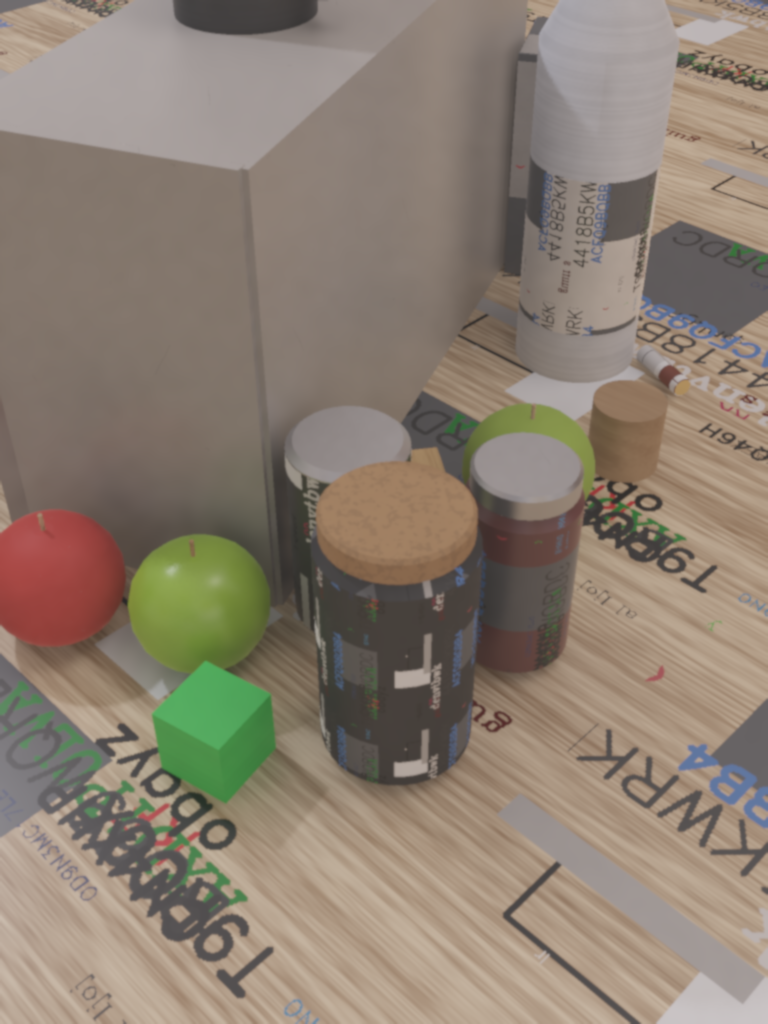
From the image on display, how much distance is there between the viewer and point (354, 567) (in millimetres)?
523

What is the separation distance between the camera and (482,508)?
23.99 inches

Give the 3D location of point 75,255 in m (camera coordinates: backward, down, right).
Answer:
(-0.604, -0.127, -0.153)

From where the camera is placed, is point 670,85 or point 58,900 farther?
point 670,85

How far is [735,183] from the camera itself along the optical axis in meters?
1.143

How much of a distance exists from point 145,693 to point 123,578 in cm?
6.6

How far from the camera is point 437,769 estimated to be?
60.7cm

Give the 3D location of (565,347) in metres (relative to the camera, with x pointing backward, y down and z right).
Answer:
(-0.872, -0.117, 0.130)

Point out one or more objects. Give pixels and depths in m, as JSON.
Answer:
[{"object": "cylinder", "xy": [627, 429], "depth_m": 0.773}, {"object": "cube", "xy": [215, 731], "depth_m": 0.587}]

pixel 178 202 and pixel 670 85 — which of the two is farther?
pixel 670 85

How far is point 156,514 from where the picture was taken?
27.57 inches

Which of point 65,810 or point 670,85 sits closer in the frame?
point 65,810

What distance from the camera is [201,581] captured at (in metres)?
0.631

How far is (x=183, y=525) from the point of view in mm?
697

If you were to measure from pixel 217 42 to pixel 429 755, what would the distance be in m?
0.397

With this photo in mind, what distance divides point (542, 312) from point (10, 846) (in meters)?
0.504

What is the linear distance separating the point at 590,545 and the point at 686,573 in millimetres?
60

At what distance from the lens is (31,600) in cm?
64.3
